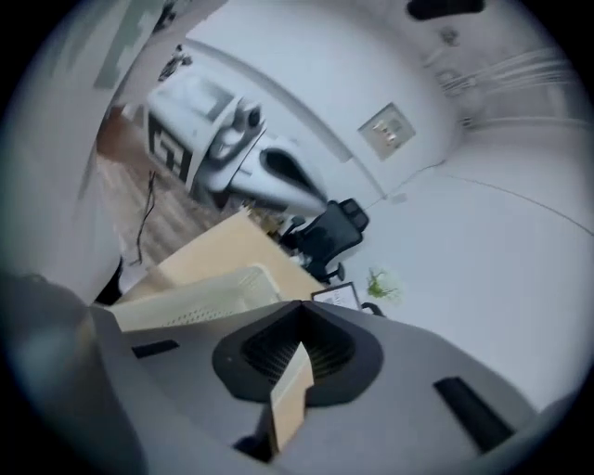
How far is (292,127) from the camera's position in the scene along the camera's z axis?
1.424m

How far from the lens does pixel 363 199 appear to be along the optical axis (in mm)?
1668

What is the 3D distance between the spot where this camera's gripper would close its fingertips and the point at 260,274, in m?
0.265

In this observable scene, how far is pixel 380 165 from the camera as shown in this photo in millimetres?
1409

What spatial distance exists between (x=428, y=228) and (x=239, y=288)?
131.5 cm

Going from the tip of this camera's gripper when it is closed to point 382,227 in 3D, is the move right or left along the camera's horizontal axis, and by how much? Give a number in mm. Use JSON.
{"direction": "right", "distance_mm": 893}

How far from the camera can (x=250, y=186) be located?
0.405 feet

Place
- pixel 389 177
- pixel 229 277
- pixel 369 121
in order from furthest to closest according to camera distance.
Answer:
pixel 389 177 > pixel 369 121 > pixel 229 277

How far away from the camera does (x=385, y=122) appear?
1.158 metres

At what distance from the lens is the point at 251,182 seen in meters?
0.123

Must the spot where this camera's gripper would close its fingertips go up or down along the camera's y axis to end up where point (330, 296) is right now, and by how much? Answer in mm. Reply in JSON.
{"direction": "down", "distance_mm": 233}

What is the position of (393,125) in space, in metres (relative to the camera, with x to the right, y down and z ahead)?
(1.073, -1.229, 1.148)

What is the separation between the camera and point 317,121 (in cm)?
134.4

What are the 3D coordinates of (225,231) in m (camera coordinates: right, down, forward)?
(-0.288, -0.015, 0.524)

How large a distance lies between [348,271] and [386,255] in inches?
15.39

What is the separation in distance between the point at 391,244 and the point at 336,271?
54.9cm

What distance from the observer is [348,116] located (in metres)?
1.218

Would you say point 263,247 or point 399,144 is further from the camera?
point 399,144

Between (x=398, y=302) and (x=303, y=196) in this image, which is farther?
(x=398, y=302)

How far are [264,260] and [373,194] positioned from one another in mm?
1610

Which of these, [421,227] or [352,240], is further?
[352,240]

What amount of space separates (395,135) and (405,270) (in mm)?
1468

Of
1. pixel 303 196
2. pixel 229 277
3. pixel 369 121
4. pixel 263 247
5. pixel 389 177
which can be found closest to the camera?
pixel 303 196

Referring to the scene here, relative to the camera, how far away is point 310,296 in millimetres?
669

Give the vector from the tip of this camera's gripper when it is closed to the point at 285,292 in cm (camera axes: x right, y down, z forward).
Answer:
(-4.8, 19.6, 47.4)

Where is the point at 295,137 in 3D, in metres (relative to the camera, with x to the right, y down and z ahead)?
(-0.031, -1.166, 1.480)

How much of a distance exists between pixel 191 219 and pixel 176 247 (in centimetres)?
34.3
